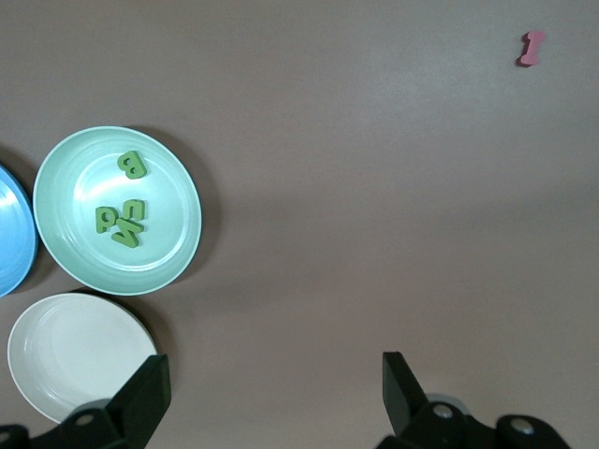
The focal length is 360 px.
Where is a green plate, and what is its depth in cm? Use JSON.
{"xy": [117, 245], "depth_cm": 44.3}
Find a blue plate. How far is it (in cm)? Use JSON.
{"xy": [17, 226], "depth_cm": 44.3}
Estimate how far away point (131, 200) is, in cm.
42.7
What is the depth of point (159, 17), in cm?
39.2
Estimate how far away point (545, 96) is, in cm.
39.1
